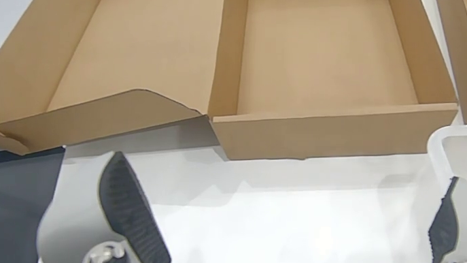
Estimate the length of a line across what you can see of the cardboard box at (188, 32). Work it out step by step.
True size ≈ 45.4 cm
Opposite edges: (14, 28), (434, 38)
Size in the image = sqrt((434 - 14)^2 + (38 - 28)^2) = 420 px
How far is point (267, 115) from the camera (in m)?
0.28
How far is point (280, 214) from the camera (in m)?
0.30
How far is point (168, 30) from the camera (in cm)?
35.9
